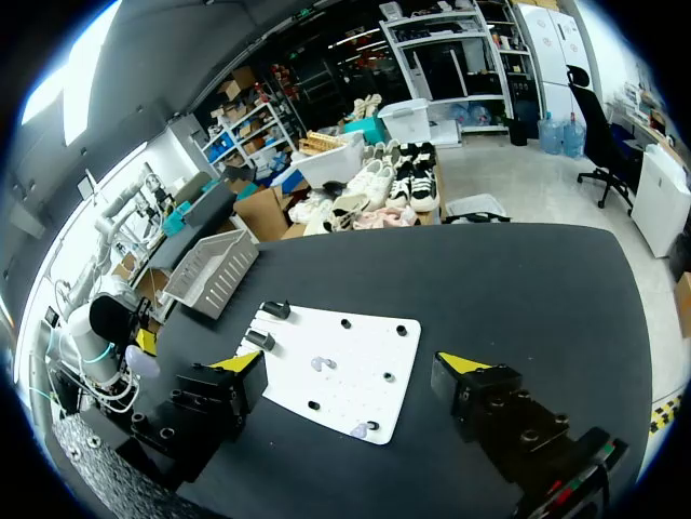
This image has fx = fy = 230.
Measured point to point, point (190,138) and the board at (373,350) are 558.1cm apart.
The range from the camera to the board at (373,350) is 27.3cm.
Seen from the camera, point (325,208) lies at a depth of 101.4cm.
